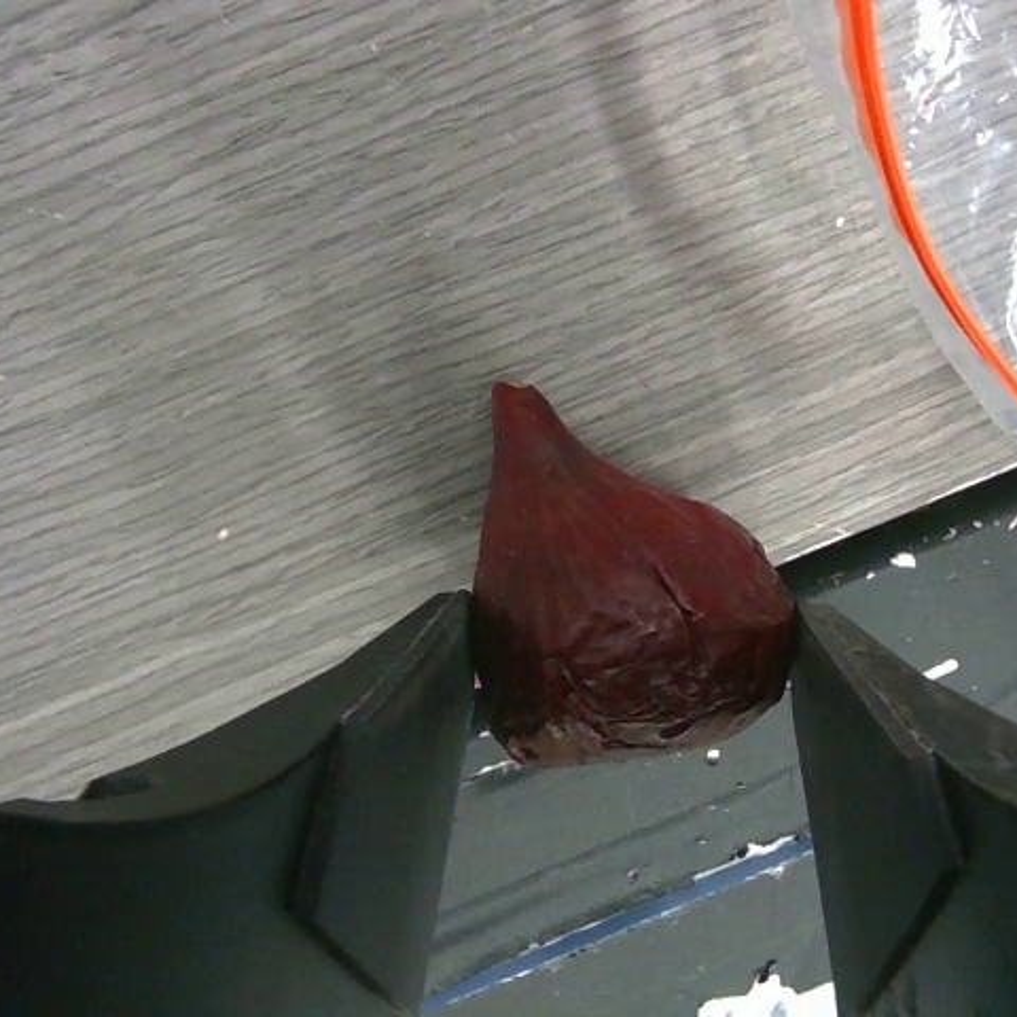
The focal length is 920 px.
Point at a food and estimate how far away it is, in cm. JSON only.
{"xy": [634, 604], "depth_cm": 12.6}
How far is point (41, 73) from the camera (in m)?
0.122
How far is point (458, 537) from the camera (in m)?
0.160
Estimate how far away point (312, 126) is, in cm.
13.1
